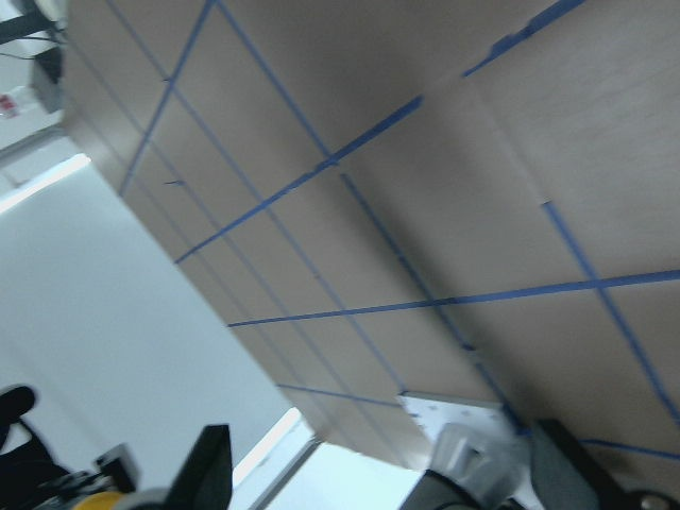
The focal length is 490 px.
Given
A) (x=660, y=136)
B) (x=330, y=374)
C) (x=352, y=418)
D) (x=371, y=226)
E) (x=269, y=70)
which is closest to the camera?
(x=660, y=136)

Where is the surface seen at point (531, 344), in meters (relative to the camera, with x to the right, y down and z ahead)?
(0.231, 0.109, 0.602)

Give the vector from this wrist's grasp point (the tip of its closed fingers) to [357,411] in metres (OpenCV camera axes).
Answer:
(0.024, 0.310, 1.000)

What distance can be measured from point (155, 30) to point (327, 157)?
0.346m

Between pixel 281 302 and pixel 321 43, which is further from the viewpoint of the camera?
pixel 281 302

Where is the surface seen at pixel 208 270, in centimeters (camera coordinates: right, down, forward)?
(-34.1, 3.9, 126.4)

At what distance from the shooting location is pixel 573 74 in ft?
1.234

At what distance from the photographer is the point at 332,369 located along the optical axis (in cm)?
111.0

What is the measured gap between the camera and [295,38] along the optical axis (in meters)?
0.550

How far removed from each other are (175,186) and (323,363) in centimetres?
50.9

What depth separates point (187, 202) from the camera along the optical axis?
3.537ft

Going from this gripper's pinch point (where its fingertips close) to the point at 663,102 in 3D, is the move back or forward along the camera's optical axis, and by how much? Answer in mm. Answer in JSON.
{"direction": "forward", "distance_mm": 186}

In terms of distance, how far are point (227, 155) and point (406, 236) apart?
14.23 inches

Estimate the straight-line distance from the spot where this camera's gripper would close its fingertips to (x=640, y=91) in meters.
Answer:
0.329

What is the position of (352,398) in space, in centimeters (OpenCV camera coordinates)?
(2.3, 32.9, 113.0)

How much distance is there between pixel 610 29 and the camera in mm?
341

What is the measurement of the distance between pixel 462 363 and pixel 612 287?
301mm

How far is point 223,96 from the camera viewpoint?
721mm

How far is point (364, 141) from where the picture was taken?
22.77 inches

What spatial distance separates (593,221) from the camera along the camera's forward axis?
0.442m

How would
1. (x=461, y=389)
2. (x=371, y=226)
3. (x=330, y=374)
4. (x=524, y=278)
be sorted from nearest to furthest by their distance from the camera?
(x=524, y=278) < (x=371, y=226) < (x=461, y=389) < (x=330, y=374)

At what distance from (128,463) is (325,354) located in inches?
28.98

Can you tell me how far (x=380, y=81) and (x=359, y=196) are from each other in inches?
6.87

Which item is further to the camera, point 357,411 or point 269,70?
point 357,411

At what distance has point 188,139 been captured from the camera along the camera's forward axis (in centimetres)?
88.3

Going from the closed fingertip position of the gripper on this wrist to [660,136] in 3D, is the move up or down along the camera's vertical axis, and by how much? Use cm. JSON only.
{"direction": "up", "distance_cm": 14.5}

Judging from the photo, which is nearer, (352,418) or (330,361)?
(330,361)
